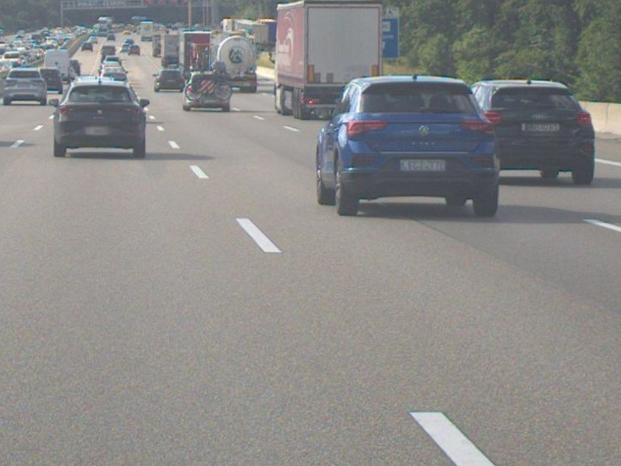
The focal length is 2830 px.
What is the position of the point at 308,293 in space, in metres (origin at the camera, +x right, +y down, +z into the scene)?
(-0.02, 0.42, 20.18)

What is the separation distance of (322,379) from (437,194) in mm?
15290

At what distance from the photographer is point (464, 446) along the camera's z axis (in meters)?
12.0

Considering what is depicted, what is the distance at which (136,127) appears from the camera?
51.2 m

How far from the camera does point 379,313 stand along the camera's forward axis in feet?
60.8

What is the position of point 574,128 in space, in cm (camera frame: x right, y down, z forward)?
(363, -144, 3938)

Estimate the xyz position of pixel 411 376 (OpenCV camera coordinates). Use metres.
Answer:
(0.52, 0.73, 14.69)

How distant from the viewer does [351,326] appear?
57.4 ft

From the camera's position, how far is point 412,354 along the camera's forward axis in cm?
1590

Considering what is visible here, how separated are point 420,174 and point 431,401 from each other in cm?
1616

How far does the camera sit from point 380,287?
20.7 meters

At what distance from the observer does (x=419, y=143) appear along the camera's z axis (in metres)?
29.7

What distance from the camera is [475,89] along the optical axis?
99.0ft

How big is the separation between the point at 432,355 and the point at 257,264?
760 centimetres

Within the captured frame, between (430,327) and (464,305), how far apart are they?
1.68 meters

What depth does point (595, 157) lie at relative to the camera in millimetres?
39370

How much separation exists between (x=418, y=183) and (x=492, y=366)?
14.6 m
